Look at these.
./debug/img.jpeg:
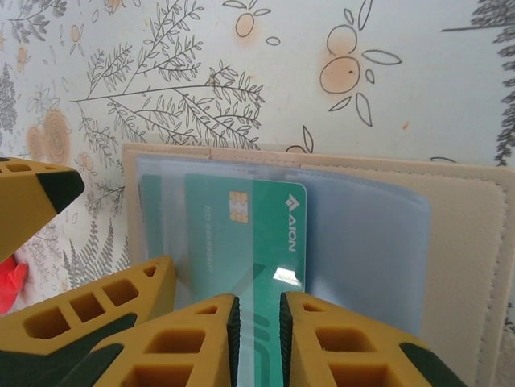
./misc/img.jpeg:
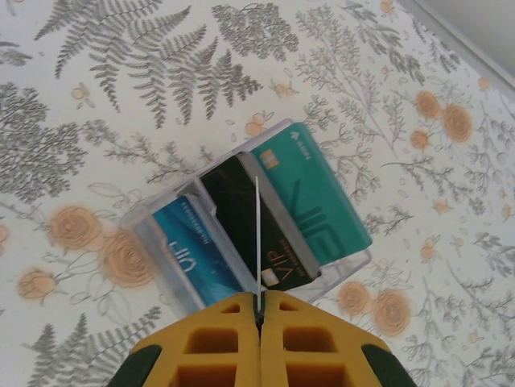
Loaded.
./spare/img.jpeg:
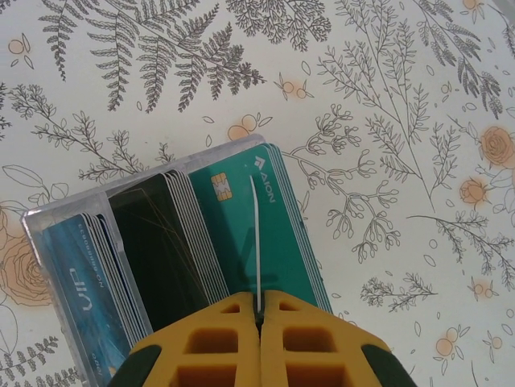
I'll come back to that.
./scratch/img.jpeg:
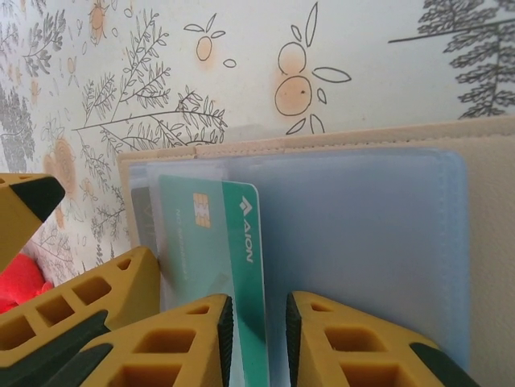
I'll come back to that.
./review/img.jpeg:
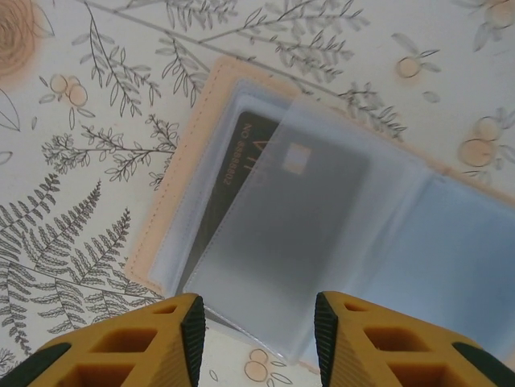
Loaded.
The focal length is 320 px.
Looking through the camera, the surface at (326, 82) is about 13 cm away.
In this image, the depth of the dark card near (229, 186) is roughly 13 cm.
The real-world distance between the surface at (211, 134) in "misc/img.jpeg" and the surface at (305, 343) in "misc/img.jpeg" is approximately 19 cm.
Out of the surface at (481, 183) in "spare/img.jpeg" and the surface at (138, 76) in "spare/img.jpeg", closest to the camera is the surface at (138, 76) in "spare/img.jpeg".
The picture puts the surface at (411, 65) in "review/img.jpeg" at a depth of 12 cm.
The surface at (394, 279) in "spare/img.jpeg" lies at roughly 21 cm from the camera.
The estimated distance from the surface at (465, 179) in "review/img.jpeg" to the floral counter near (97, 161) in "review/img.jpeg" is 16 cm.
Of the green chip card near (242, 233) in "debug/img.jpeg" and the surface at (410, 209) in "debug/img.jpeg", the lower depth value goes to the surface at (410, 209) in "debug/img.jpeg".
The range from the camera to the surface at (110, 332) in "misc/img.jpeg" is 20 cm.
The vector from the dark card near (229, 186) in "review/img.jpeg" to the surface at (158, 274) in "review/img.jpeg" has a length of 6 cm.
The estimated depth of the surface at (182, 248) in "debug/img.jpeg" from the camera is 14 cm.
